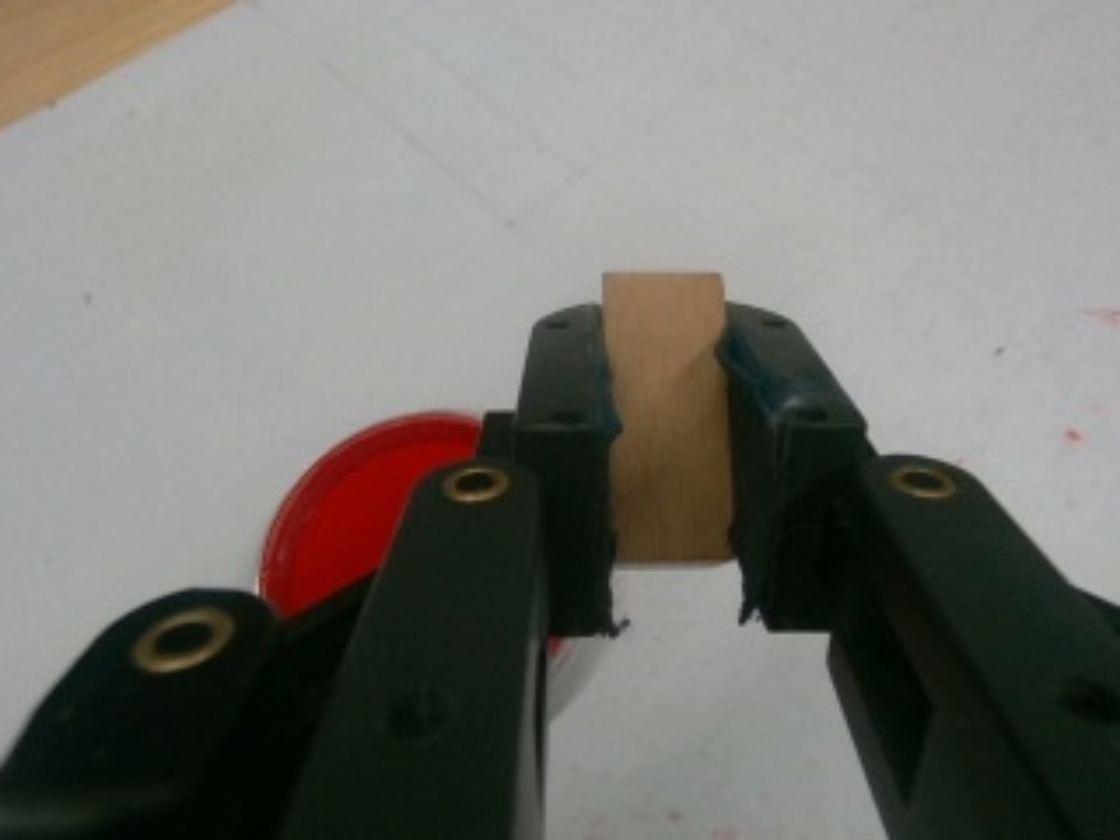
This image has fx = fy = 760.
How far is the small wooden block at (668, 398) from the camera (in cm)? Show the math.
True span ≈ 4.0 cm
Edge pixels: (663, 275), (675, 562)
Apparent span = √((675 - 663)² + (562 - 275)²) = 287 px
Distance = focal length × true span / apparent span = 760 × 4.0 / 287 = 10.6 cm
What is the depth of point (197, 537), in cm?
19.4
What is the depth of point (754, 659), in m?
0.182
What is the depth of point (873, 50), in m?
0.269
